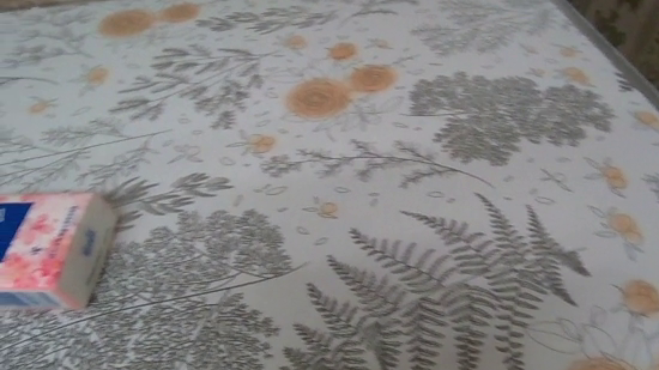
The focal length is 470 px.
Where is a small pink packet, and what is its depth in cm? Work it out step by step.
Pixel: (48, 247)
Endpoints: (58, 193), (58, 308)
Apparent size = 308 − 193 = 115 px
Physical size ≈ 5.4 cm
Distance from the camera = focal length × physical size / apparent size = 470 × 5.4 / 115 = 22.1 cm
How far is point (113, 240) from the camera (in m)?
0.24
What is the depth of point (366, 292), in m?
0.22
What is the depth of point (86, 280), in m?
0.21
